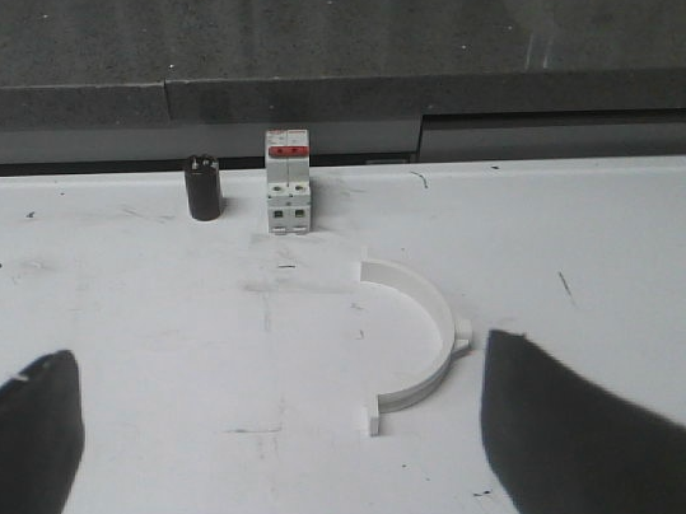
[request] How far apart sideways are the gripper tips and the dark cylinder, and in what direction?
[reply] Roughly 2.6 inches to the left for the dark cylinder.
[request] 7.9 inches forward along the gripper axis — would that still leave it short of the dark cylinder?
[reply] Yes
